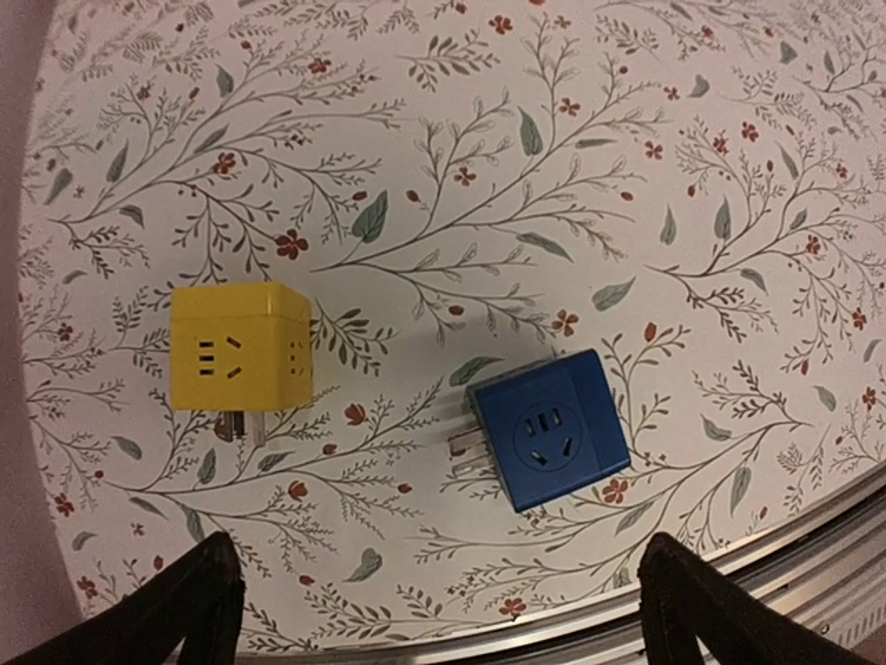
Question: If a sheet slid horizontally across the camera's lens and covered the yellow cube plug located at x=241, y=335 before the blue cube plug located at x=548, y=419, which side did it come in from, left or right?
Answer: Left.

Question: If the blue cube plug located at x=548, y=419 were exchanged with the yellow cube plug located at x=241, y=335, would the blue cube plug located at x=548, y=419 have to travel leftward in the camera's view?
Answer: Yes.

